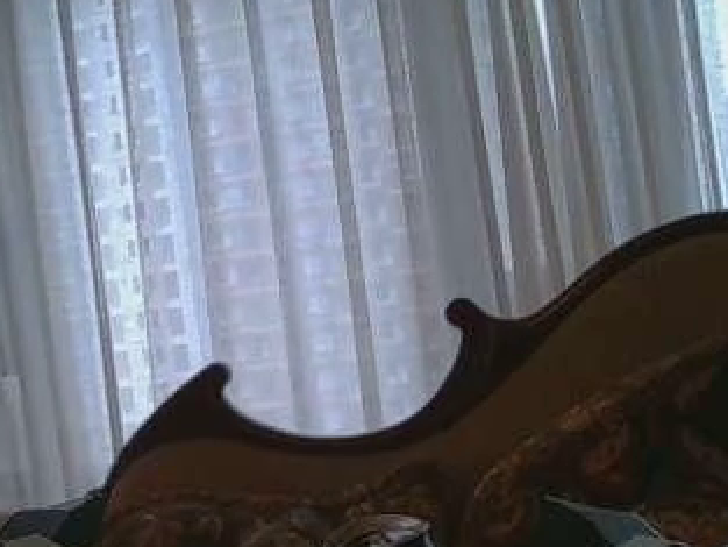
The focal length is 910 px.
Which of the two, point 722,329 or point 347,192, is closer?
point 722,329

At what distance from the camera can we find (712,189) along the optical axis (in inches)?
94.32

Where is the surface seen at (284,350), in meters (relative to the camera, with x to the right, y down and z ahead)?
(-0.225, 0.216, 2.547)

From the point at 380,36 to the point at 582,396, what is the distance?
121.7 centimetres

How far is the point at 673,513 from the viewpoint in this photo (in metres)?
1.44

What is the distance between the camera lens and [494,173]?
246.9cm

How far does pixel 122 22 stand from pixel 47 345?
98.8 centimetres

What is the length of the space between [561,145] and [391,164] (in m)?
0.45

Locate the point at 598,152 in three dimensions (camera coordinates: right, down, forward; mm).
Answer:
(603, -312, 2438)

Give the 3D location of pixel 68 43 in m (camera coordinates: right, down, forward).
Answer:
(-0.882, -0.688, 2.666)

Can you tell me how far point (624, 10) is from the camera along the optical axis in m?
2.44

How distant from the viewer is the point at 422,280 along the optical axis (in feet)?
8.16

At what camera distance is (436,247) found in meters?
2.49

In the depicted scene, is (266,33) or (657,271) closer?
(657,271)

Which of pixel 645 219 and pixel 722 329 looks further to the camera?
pixel 645 219

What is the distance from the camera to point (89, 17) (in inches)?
104.49

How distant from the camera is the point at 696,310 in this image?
174.6cm

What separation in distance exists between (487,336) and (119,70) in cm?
142.2

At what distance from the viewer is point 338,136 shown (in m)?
2.53

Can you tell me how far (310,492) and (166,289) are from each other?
1.01 m

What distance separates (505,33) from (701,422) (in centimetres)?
129.2
